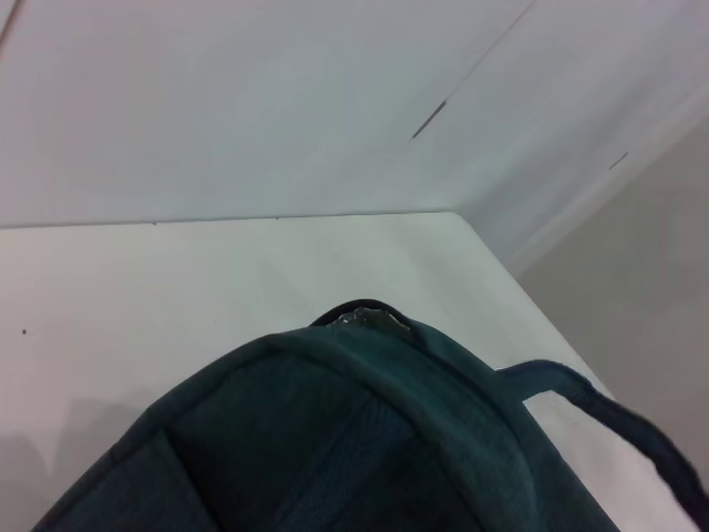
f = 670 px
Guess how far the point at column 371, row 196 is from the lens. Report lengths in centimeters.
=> It's roughly 64.0 centimeters from the lens.
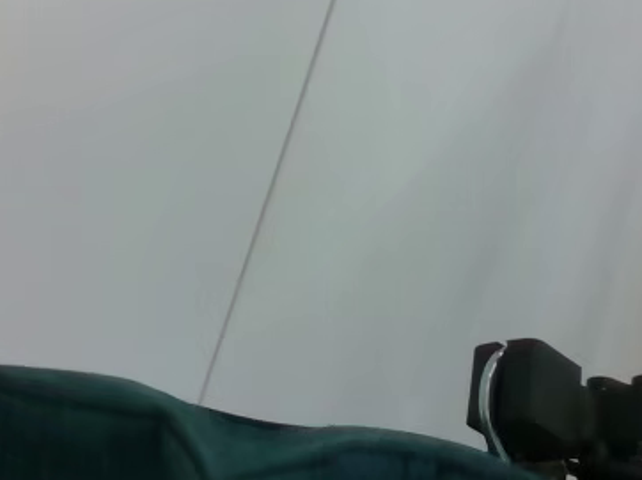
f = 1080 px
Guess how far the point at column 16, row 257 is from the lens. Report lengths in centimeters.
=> It's roughly 51.5 centimeters from the lens.
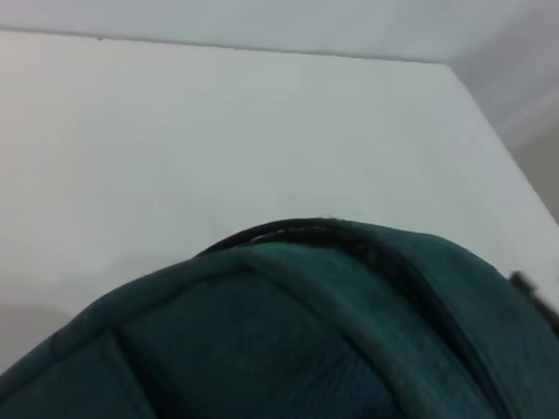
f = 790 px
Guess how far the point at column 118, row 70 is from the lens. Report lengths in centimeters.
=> It's roughly 46.8 centimeters from the lens.
